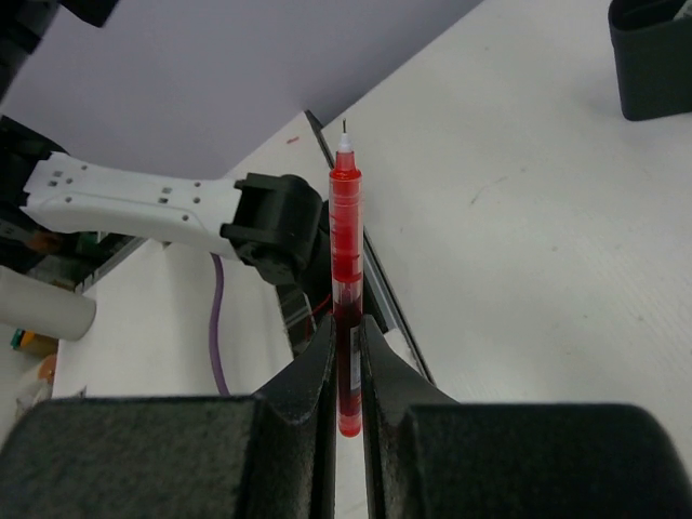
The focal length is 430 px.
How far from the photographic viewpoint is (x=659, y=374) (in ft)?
0.953

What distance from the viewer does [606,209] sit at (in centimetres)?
35.6

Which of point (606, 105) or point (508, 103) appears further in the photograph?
point (508, 103)

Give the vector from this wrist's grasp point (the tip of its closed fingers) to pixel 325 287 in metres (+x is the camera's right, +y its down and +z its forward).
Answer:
(-0.029, 0.004, 0.299)

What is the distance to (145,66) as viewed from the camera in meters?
0.532

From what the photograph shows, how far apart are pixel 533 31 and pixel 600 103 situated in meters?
0.141

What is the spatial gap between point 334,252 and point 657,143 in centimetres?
36.3

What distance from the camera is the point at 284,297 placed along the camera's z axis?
1.669 feet

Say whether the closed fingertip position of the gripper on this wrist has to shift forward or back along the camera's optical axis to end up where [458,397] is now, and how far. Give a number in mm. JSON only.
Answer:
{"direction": "forward", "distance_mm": 207}

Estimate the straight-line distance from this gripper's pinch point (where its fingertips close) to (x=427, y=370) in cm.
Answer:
25.3

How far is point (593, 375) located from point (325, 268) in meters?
0.247

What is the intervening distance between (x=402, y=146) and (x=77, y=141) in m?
0.443

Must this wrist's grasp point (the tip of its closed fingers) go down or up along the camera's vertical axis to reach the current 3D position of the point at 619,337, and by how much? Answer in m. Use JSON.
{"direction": "down", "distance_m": 0.035}

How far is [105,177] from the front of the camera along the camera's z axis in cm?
37.2

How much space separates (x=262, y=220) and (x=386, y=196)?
0.181m

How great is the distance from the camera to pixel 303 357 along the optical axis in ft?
0.356

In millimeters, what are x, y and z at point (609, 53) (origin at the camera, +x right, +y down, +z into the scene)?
(252, -211, 416)

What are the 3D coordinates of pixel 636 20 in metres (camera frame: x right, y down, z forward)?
(0.223, -0.195, 0.332)

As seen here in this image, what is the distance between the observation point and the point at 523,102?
0.446 m

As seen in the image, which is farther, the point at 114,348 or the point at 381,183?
the point at 114,348

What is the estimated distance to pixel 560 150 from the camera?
0.400 m

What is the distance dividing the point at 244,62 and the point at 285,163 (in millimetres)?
142

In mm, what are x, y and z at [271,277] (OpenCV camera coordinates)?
(-78, 11, 401)

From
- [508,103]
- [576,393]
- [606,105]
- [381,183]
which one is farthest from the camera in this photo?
[381,183]

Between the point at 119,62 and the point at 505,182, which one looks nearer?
the point at 505,182

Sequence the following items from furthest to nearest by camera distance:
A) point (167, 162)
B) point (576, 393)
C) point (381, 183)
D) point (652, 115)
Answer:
point (167, 162) → point (381, 183) → point (652, 115) → point (576, 393)

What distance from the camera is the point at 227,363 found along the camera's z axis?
515 millimetres
